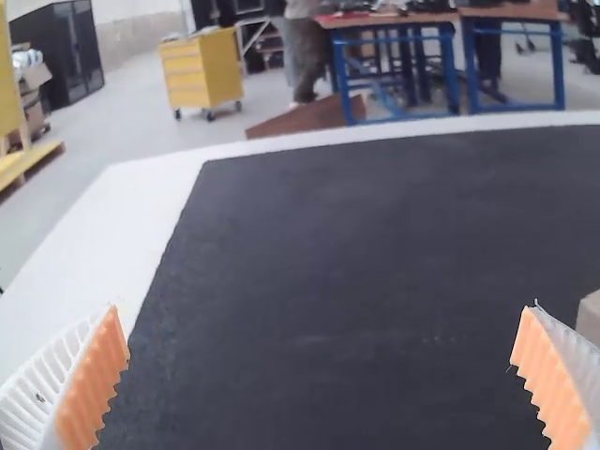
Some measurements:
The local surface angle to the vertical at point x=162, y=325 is 90 deg.
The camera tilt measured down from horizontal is 24 deg.
